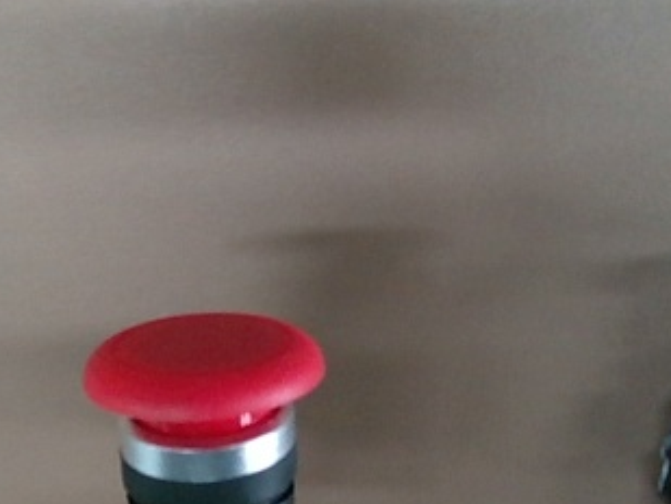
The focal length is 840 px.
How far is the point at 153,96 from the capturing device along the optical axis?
226 millimetres

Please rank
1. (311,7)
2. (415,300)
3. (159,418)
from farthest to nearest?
(415,300) → (311,7) → (159,418)

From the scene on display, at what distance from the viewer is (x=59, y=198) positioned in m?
0.23

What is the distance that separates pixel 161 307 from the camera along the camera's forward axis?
0.24 metres

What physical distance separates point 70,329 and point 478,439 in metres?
0.13

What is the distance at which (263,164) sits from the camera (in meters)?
0.23

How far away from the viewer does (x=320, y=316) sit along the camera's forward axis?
243 mm

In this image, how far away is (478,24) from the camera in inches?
8.59

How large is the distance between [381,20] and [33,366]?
14.4 cm

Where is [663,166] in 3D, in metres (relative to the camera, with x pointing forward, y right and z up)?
(0.227, 0.086, 0.022)

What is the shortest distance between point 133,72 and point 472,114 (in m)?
0.09

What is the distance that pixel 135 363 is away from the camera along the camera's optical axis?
13.3 centimetres

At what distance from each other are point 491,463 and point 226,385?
0.15 m

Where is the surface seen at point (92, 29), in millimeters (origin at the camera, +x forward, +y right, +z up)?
(221, -65, 59)

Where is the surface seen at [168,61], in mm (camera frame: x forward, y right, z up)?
(223, -45, 51)

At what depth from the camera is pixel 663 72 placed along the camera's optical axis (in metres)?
0.22

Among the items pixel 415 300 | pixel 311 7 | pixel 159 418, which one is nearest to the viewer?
pixel 159 418

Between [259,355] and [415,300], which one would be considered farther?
[415,300]

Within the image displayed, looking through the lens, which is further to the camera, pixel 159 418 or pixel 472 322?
pixel 472 322

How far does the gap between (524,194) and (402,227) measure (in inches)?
1.32

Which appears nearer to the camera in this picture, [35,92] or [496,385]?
[35,92]

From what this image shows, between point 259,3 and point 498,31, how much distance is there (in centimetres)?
6.2

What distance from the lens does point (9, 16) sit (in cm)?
22.1
